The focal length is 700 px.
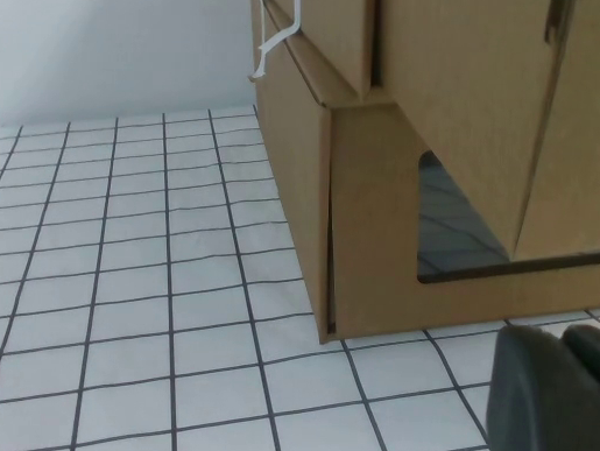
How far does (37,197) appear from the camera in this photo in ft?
1.669

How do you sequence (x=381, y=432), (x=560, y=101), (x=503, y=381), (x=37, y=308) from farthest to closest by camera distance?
(x=37, y=308) → (x=381, y=432) → (x=560, y=101) → (x=503, y=381)

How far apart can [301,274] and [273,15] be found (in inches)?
6.98

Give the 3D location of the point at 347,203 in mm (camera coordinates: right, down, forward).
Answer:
(22, -10, 325)

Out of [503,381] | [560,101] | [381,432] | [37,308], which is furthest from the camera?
[37,308]

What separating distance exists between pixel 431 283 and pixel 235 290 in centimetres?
11.4

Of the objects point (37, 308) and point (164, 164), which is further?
point (164, 164)

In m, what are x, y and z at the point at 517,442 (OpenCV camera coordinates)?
(0.030, 0.030, 0.099)

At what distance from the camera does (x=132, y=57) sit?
624 mm

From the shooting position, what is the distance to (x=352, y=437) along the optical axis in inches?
12.02

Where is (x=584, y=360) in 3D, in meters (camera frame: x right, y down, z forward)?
(0.040, 0.019, 0.101)

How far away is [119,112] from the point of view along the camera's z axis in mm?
647

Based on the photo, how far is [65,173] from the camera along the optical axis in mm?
547

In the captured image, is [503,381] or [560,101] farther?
[560,101]

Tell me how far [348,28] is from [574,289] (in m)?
0.180

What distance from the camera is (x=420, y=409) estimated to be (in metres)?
0.321

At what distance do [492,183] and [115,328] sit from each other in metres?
0.233

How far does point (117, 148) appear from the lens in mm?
588

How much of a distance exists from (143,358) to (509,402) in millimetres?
272

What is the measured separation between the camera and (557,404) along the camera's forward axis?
8.9 cm

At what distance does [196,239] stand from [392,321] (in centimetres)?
15.3

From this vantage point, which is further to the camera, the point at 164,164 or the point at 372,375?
the point at 164,164

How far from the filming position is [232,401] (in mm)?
325
